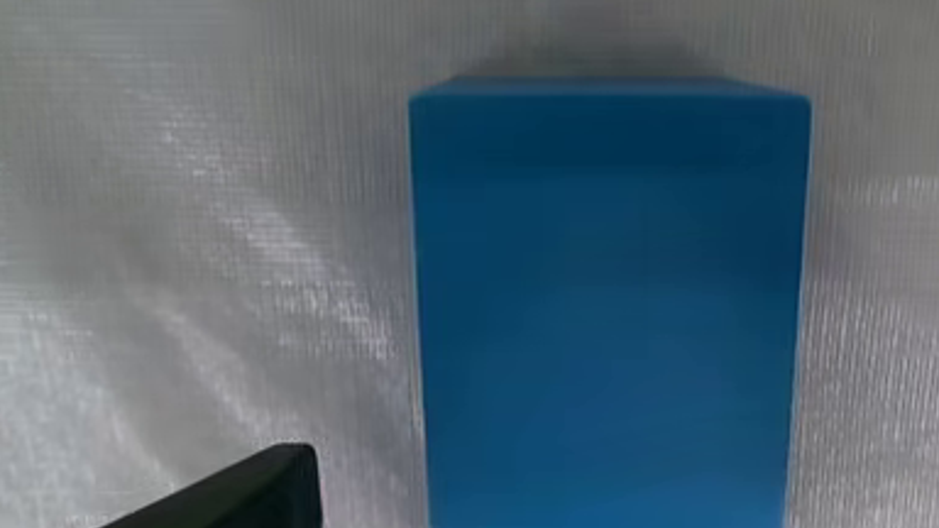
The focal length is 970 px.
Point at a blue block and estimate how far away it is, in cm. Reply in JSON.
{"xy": [610, 228], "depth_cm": 9.6}
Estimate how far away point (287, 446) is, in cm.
10.5
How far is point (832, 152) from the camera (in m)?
0.129
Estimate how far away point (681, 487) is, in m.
0.104
